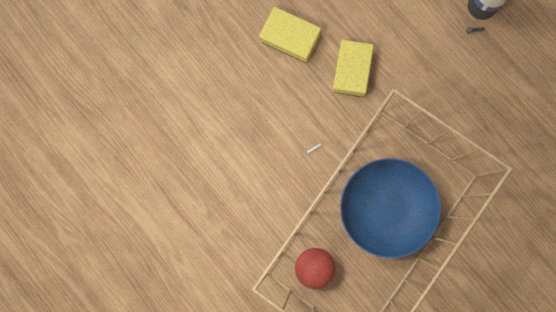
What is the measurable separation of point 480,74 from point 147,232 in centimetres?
73.9

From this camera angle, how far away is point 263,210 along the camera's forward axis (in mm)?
922

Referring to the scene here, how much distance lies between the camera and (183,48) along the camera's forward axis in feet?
3.200

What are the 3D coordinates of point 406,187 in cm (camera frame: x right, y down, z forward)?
(25.2, 6.2, 89.0)

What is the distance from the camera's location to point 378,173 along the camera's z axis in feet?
2.918

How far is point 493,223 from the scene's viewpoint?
872 millimetres

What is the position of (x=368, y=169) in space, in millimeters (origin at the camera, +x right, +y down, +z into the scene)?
(175, 27, 879)

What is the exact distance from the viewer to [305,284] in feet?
2.755

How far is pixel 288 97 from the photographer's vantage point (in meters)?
0.942

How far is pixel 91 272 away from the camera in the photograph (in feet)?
3.098

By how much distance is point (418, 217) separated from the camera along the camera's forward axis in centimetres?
87.7

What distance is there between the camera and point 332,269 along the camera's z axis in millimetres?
841

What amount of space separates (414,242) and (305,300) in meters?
0.240

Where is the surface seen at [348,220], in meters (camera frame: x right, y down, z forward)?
(0.136, 0.124, 0.875)

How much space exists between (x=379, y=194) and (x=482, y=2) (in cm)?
41.2

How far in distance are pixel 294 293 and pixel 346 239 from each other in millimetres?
145
